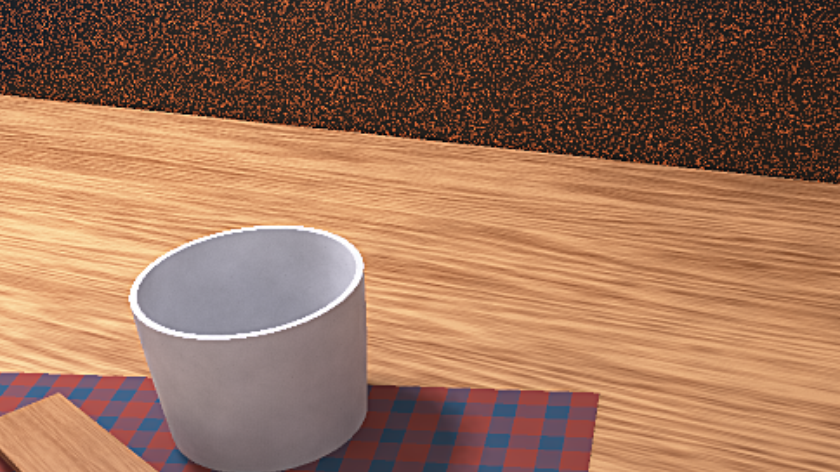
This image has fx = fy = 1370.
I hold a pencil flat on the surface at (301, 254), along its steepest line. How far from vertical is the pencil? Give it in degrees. 4 degrees
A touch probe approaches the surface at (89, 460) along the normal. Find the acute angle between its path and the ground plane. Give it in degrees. 81 degrees
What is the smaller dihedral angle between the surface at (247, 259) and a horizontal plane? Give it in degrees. 86 degrees
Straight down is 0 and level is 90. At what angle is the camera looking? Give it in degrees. 64 degrees
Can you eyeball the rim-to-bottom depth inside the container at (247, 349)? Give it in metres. 0.09 m
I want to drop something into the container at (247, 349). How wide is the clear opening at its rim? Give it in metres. 0.13 m
